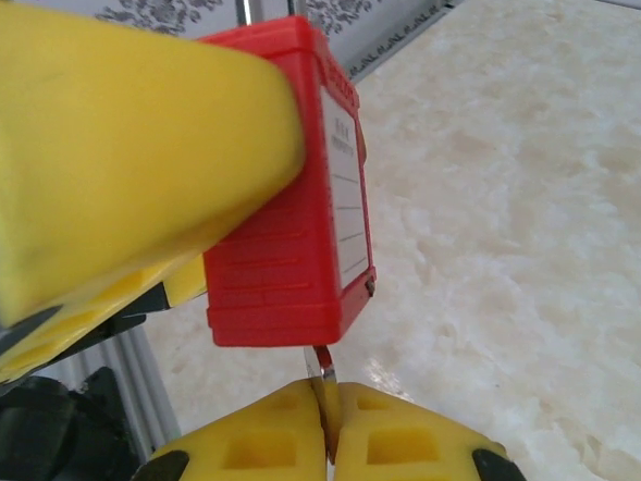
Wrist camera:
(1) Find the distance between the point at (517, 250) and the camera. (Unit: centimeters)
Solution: approx. 39.8 centimeters
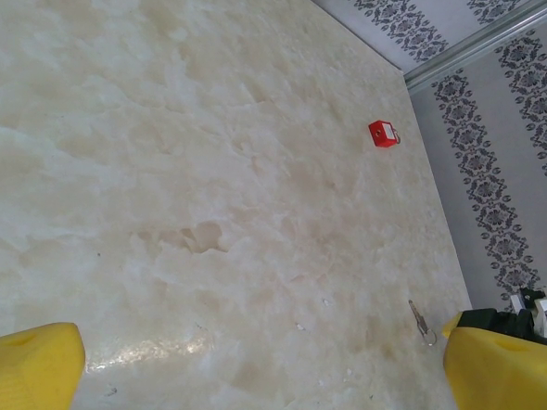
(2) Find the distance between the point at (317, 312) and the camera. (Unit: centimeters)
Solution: approx. 36.8 centimeters
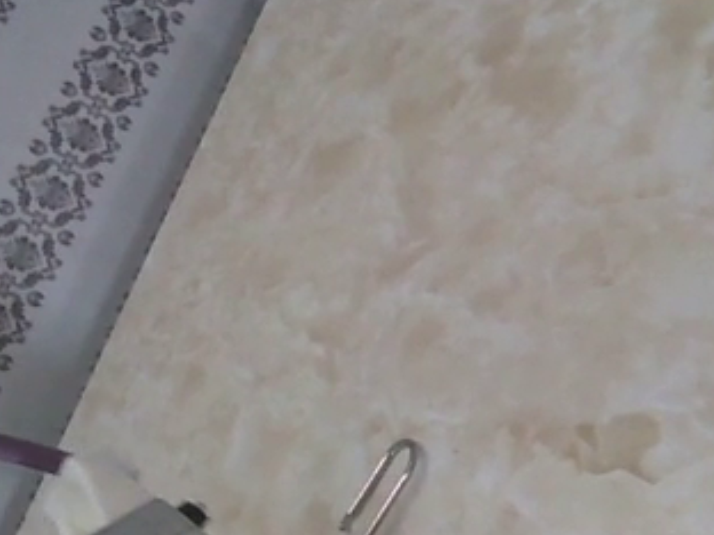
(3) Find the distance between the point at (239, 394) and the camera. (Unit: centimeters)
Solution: approx. 57.6 centimeters
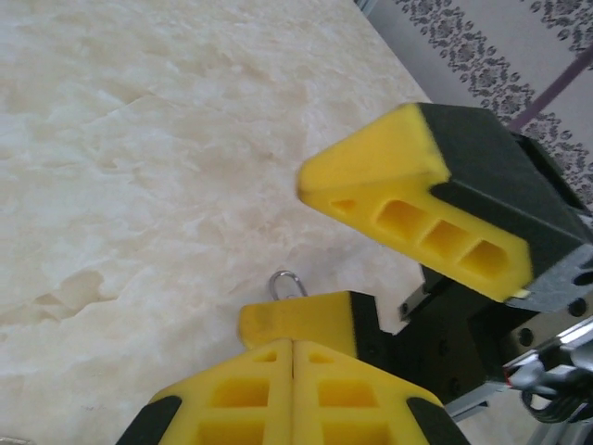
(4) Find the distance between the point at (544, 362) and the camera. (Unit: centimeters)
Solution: approx. 12.0 centimeters
